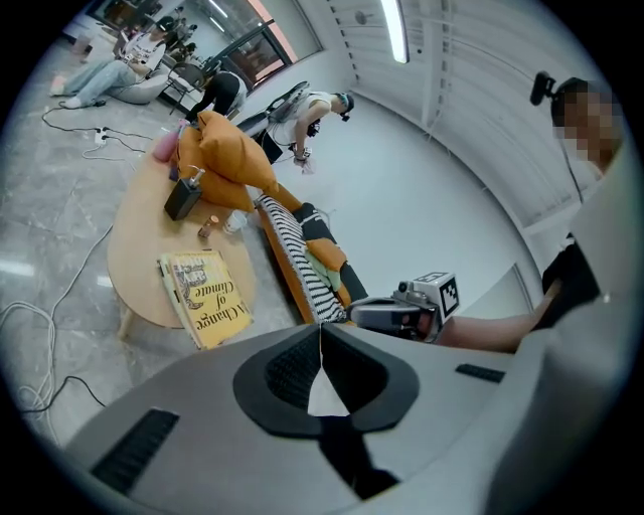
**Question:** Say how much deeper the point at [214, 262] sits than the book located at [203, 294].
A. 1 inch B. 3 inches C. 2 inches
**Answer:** B. 3 inches

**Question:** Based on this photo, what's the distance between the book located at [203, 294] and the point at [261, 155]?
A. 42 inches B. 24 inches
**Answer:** B. 24 inches

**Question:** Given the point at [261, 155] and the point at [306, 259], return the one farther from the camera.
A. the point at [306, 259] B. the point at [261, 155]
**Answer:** A. the point at [306, 259]

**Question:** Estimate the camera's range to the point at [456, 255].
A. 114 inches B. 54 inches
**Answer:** B. 54 inches

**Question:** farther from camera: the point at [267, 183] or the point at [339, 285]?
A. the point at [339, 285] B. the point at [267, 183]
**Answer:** A. the point at [339, 285]

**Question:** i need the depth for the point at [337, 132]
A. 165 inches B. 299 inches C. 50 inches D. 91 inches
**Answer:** D. 91 inches

